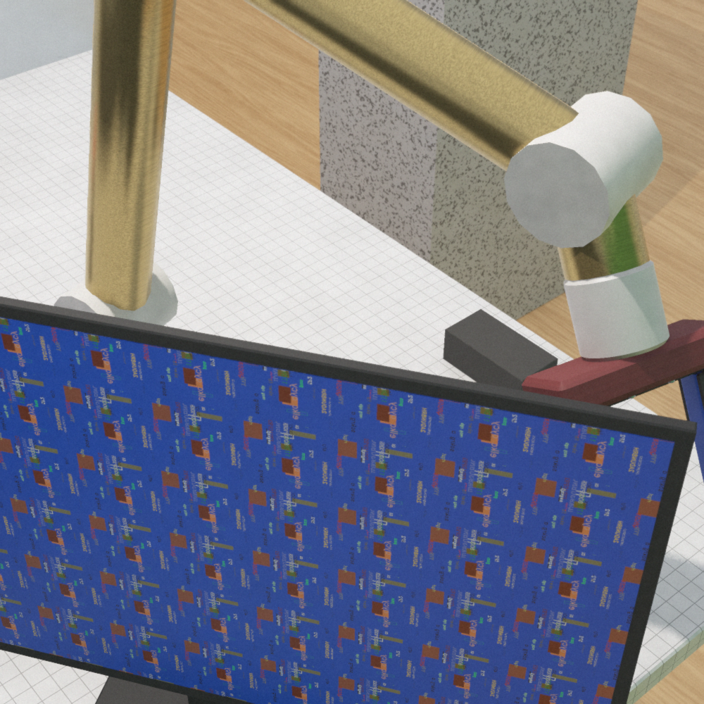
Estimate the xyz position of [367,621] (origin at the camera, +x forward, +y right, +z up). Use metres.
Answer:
(0.751, 0.009, -0.166)

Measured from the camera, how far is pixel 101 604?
32.15 inches

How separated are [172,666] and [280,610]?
121mm

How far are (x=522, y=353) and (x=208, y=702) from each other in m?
0.493

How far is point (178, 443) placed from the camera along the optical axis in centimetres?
69.4

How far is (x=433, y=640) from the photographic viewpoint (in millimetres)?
745

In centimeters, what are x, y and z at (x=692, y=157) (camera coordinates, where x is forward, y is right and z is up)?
(316.3, 88.3, 50.5)

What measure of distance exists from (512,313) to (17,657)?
177.7 centimetres

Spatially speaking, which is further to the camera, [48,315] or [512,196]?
[512,196]

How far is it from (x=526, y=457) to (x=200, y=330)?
28.08 inches

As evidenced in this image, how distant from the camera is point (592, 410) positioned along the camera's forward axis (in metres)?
0.601

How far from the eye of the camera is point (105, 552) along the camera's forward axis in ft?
2.553

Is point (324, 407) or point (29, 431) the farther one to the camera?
point (29, 431)

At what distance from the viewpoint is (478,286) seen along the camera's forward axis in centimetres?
247.3

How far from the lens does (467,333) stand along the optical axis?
1228 mm

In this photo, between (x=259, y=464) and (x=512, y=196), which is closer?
(x=259, y=464)

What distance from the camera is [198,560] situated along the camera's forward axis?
0.758 metres
